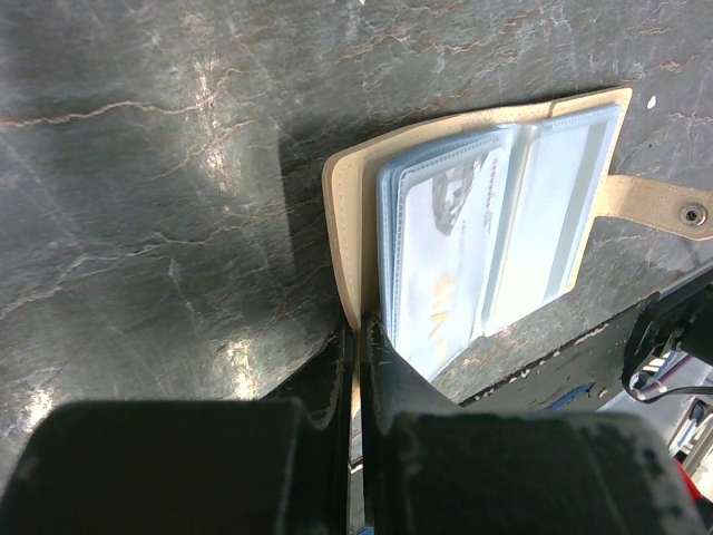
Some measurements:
Of pixel (23, 382) and pixel (645, 68), the camera is farther from pixel (645, 68).
Pixel (267, 361) is at a depth of 14.2 cm.
The segment joining pixel (145, 232) and pixel (645, 68) has a length of 21.3 cm.
